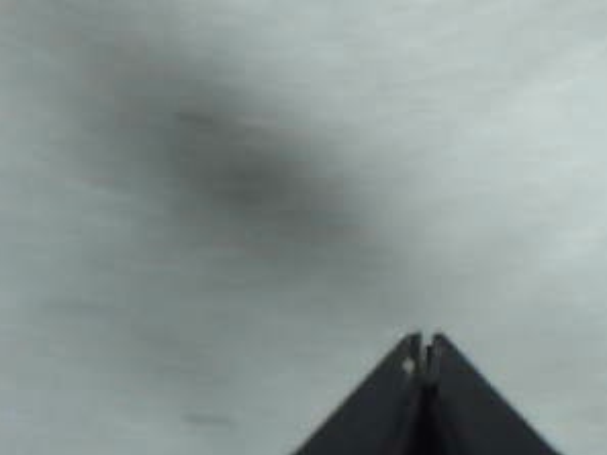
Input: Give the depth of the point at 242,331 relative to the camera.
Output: around 14.3 inches
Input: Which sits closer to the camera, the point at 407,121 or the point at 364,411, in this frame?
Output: the point at 364,411
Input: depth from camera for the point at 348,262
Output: around 14.5 inches
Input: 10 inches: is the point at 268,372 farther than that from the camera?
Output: yes
